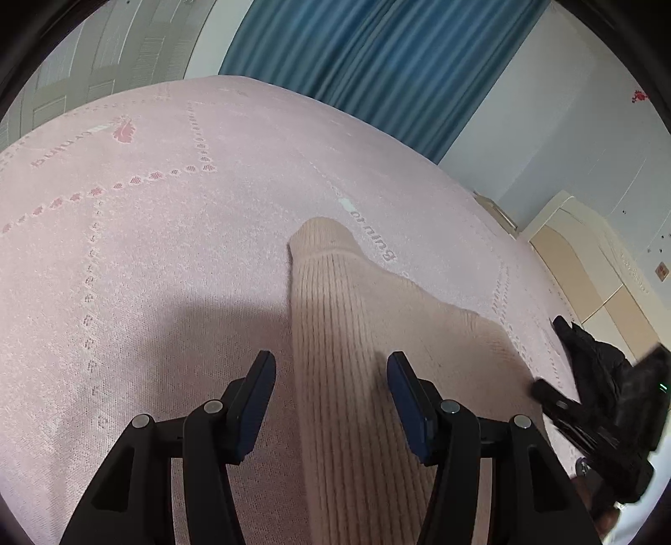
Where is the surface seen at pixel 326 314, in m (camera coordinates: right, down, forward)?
(-0.003, 0.014, 0.153)

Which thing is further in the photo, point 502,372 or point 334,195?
point 334,195

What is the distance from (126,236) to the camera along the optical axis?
0.16 m

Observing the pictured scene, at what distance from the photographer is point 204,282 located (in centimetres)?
17.4

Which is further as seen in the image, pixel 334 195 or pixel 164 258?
pixel 334 195

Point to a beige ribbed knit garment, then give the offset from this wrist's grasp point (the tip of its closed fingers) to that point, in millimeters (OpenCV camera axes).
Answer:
[336,336], offset (3, -10, 12)

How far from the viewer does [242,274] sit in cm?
19.5

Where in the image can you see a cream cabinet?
(587,260)

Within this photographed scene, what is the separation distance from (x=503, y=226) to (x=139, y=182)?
151.3 cm

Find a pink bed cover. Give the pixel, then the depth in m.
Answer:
(147, 252), 0.163 m

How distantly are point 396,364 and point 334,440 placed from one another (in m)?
0.04

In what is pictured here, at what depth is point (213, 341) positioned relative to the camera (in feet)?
0.49

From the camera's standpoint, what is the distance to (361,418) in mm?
109

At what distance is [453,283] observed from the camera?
0.37 metres

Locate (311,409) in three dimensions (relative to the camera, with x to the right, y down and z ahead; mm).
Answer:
(-10, 59, 121)

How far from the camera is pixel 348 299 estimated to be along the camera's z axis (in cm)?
16.2

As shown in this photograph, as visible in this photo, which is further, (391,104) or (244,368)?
(391,104)

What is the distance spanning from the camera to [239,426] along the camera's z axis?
2.71 inches

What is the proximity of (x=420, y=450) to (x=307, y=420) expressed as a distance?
0.07 m

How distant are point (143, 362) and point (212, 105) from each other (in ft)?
2.00
